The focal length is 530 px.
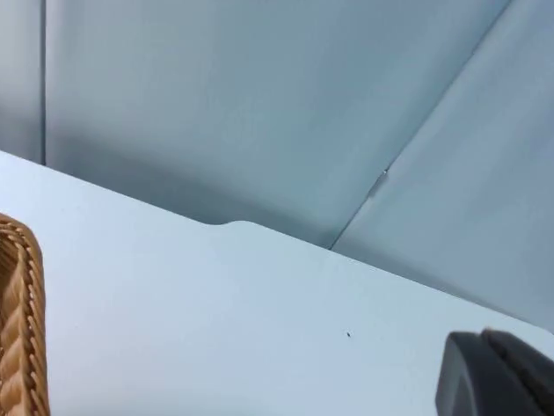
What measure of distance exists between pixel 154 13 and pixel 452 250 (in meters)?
0.473

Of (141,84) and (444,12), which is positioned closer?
(444,12)

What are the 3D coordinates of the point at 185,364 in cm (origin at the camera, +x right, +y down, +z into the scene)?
(-9.4, 16.2, 55.3)

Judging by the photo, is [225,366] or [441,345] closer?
[225,366]

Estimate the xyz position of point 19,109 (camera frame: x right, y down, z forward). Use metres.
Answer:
(-0.322, -0.123, 0.680)

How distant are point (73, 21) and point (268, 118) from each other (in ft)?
0.754

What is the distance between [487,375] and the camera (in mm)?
95

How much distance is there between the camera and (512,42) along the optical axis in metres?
0.511

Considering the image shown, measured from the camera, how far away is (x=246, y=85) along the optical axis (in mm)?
596

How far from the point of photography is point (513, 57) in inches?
20.53

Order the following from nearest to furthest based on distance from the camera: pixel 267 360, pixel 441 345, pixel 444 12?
pixel 444 12 → pixel 267 360 → pixel 441 345

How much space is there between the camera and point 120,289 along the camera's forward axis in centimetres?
58.0

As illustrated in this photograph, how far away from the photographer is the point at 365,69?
0.559 meters

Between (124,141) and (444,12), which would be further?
(124,141)

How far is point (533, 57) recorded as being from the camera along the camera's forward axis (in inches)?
20.39

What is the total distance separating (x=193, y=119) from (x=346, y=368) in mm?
343

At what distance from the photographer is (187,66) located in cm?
59.2

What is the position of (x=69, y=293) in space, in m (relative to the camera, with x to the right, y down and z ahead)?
(-0.216, 0.089, 0.558)

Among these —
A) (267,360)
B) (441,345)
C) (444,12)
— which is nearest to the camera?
(444,12)

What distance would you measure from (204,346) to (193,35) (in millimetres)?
328

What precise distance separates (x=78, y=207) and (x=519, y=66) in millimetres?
496

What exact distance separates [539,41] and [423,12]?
0.363 feet

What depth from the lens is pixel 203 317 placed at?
0.594 m
